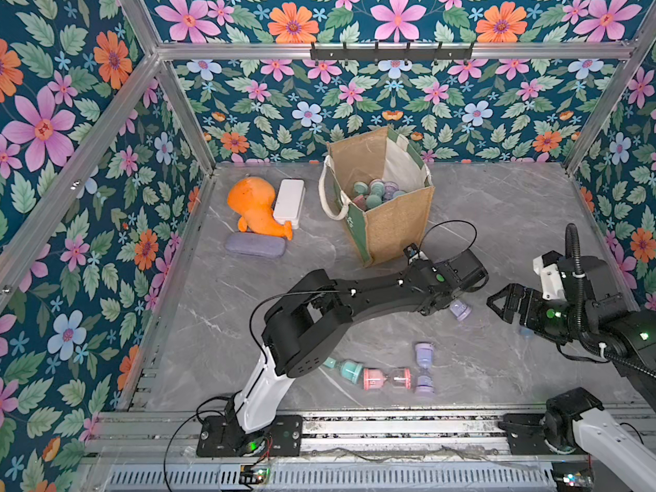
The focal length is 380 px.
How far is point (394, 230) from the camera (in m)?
0.911
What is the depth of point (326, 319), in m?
0.492
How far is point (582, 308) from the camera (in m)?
0.539
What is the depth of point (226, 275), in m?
0.990
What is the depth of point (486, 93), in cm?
106.9
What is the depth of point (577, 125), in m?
1.159
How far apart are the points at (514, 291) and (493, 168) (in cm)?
67.1
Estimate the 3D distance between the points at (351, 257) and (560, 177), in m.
0.710
